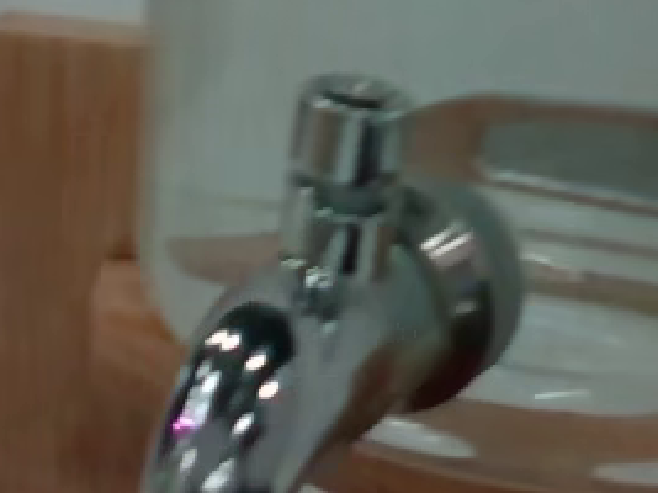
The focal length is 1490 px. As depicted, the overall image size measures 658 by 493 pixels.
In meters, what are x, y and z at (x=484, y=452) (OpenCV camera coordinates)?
(0.022, 0.030, 0.215)

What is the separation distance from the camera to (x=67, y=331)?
0.934 ft

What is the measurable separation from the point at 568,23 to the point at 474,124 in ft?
0.108

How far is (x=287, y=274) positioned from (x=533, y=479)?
5.6 centimetres

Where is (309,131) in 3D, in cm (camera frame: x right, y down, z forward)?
(-0.2, -1.3, 17.3)

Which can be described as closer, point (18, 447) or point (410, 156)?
point (410, 156)

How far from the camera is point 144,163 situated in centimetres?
25.7

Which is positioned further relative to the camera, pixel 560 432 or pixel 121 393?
pixel 121 393

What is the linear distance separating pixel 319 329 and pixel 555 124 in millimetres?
39

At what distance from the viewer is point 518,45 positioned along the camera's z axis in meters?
0.191

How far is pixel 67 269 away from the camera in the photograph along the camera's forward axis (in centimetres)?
28.0

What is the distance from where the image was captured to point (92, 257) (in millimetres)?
278

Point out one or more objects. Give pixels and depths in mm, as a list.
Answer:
- faucet [306, 363]: 175 mm

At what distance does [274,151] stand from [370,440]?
4.6cm

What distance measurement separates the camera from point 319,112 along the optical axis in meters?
0.172

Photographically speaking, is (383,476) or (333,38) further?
(383,476)

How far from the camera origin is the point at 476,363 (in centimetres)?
19.9

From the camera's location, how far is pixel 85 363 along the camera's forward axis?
287 millimetres
